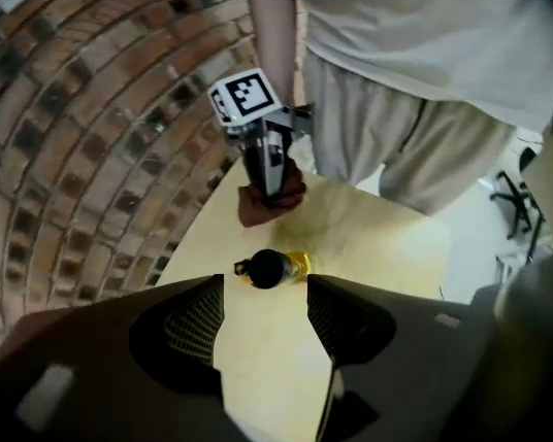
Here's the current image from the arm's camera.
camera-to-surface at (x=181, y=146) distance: 11.8 inches
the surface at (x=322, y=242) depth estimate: 12.7 inches
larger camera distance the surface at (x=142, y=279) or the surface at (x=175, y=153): the surface at (x=142, y=279)
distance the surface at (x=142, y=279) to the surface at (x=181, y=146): 15.2 inches
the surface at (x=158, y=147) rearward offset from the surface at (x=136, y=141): 1.8 inches
